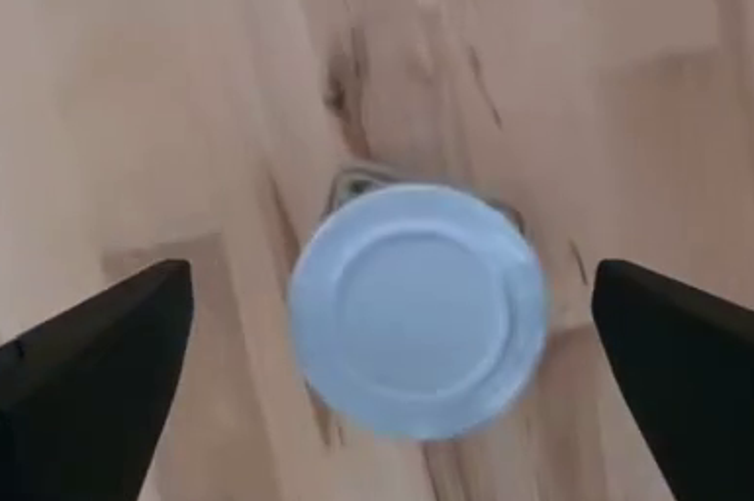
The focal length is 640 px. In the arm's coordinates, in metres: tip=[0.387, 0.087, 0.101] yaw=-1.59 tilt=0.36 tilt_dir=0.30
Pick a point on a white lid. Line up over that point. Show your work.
White lid: at (416, 306)
Spot straight below the gripper: (402, 292)
Gap right in the image ~ 0.003 m
Gap up in the image ~ -0.002 m
Image right, in the arm's axes = (cos(yaw), sin(yaw)) = (cos(-1.59), sin(-1.59)) = (-0.019, -1.000)
Image up, in the arm's axes = (-sin(yaw), cos(yaw)) = (1.000, -0.019)
Move = gap right * image right + gap up * image up = 0.003 * (-0.019, -1.000) + (-0.002) * (1.000, -0.019) = (-0.002, -0.003) m
New position = tip + move = (0.387, 0.087) + (-0.002, -0.003) = (0.385, 0.084) m
Length of the move = sqrt((-0.002)**2 + (-0.003)**2) = 0.004 m
Lined up before moving (within 0.02 m)? 0.004 < 0.02, so yes
